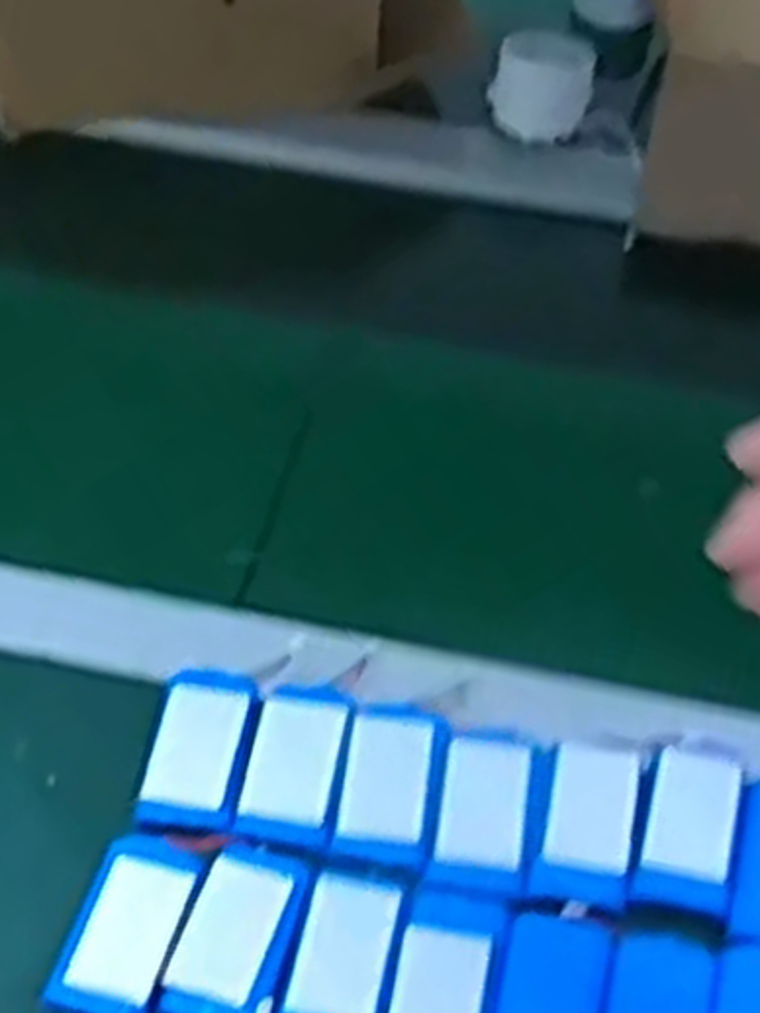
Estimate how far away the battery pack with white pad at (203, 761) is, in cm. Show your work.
Edge pixels: (214, 671), (178, 830)
Physical span ~ 6.2 cm
Span in pixels = sqrt((214 - 178)**2 + (830 - 671)**2) = 163 px
Focal length ~ 1560 px
Depth = focal length * physical span / span in pixels = 1560 * 6.2 / 163 = 59.3 cm
